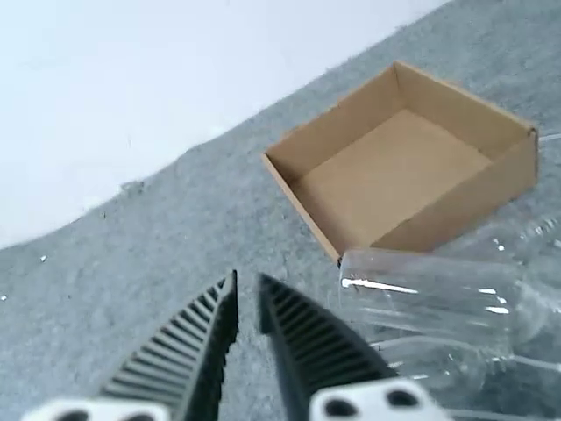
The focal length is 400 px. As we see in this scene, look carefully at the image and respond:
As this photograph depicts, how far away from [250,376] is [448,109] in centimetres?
29.8

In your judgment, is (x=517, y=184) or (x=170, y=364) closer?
(x=170, y=364)

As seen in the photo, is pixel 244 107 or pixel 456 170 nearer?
pixel 456 170

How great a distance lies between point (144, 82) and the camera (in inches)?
20.94

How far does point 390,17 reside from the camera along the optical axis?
558 mm

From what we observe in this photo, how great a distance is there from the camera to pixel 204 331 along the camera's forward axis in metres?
0.096

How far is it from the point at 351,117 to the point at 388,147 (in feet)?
0.168

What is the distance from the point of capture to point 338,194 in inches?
15.97

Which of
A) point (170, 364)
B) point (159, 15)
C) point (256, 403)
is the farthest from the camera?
point (159, 15)

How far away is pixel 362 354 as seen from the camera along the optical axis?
87 millimetres

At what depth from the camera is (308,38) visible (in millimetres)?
550

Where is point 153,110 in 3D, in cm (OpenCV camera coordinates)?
(-16.7, -14.0, 56.3)

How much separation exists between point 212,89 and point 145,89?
0.090 m

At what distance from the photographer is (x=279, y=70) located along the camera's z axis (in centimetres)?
57.4

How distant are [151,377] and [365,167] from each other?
362 mm

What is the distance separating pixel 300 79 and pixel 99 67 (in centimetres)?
27.2

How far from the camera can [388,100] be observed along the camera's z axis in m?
0.426

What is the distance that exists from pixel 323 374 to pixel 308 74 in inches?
21.92

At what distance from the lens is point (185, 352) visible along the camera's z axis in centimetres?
8.9

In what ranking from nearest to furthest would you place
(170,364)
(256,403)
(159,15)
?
1. (170,364)
2. (256,403)
3. (159,15)

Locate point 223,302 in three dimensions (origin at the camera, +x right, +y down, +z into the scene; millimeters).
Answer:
(-13, 25, 109)

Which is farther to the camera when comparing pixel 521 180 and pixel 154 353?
pixel 521 180

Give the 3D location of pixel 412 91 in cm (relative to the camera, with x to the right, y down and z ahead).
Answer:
(14.4, -12.1, 41.0)
